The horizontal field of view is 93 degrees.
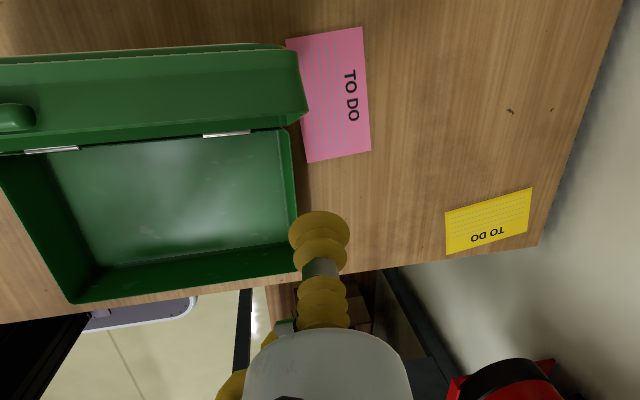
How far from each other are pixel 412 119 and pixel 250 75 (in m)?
0.280

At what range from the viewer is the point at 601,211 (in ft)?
1.314

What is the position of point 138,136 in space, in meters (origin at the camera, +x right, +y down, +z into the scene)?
(-0.152, -0.053, 0.256)

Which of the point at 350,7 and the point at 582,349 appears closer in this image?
the point at 350,7

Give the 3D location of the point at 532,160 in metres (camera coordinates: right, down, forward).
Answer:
(0.280, -0.052, 0.403)

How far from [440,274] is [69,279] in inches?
31.53

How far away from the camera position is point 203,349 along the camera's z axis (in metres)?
1.637

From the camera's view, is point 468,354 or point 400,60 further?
point 468,354

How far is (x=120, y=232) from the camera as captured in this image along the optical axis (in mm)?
349

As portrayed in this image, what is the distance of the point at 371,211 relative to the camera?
39.7 centimetres

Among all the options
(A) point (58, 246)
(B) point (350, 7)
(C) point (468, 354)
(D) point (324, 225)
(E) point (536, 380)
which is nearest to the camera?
(D) point (324, 225)

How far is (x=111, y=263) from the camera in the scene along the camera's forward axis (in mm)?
364

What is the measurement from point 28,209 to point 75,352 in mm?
1703

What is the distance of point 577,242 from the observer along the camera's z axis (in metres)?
0.438

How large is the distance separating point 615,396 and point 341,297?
1.815ft

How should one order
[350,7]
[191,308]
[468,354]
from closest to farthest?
[350,7]
[468,354]
[191,308]

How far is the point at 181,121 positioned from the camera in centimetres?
10.6

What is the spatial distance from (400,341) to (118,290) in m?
1.142

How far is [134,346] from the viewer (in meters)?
1.547

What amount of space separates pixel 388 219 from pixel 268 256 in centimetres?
16.4

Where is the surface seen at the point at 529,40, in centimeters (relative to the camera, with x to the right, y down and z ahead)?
(22.7, -17.3, 33.1)

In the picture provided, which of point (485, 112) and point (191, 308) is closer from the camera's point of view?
point (485, 112)

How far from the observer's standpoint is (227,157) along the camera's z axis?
33.0 centimetres
